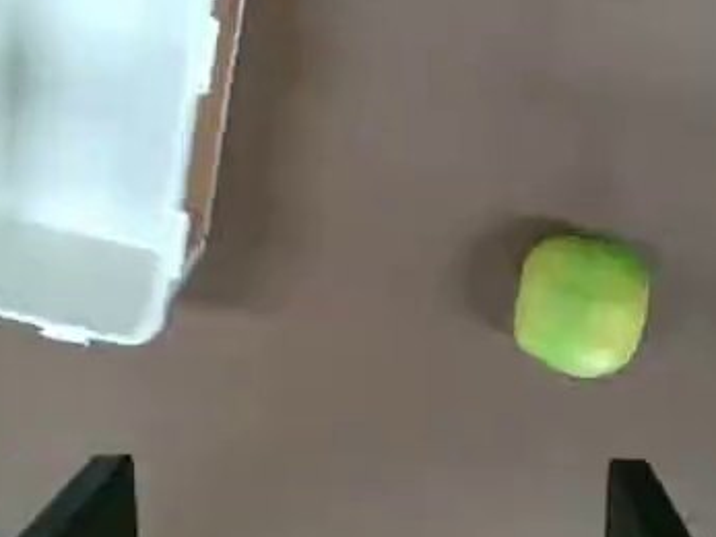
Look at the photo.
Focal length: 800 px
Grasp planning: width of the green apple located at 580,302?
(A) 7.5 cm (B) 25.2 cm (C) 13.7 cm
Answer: A
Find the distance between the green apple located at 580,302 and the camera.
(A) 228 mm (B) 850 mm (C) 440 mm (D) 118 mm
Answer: C
